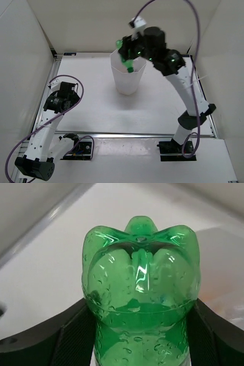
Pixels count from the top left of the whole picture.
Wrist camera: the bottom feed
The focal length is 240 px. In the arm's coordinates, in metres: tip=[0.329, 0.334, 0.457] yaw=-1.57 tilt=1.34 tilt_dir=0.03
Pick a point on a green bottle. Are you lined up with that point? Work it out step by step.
Green bottle: pixel (138, 277)
Where the gripper would land if lowered straight down: (142, 297)
Error right in the image: about 0.005 m
Error up in the image: about -0.006 m, ignoring height (the point only appears above the landing spot because of the viewpoint)
Image right, in the arm's axes = (cos(yaw), sin(yaw)) = (cos(-1.57), sin(-1.57)) = (0.001, -1.000)
Image up, in the arm's axes = (-sin(yaw), cos(yaw)) = (1.000, 0.001)
Move = error right * image right + error up * image up = 0.005 * (0.001, -1.000) + (-0.006) * (1.000, 0.001) = (-0.006, -0.005) m
New position = tip + move = (0.329, 0.334) + (-0.006, -0.005) = (0.323, 0.329) m
Distance to move = sqrt((-0.006)^2 + (-0.005)^2) = 0.008 m
Lined up (within 0.02 m)? 0.008 < 0.02, so yes
